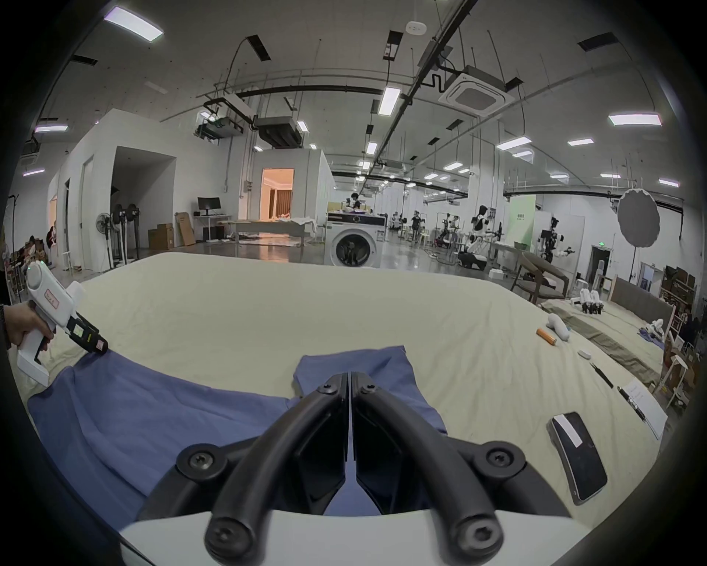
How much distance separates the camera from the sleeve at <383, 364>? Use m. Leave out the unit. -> 0.32
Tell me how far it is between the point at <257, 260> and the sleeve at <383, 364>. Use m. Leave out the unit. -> 0.88
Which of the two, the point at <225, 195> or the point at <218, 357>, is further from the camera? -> point at <225, 195>
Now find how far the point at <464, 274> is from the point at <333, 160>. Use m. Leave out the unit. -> 7.10
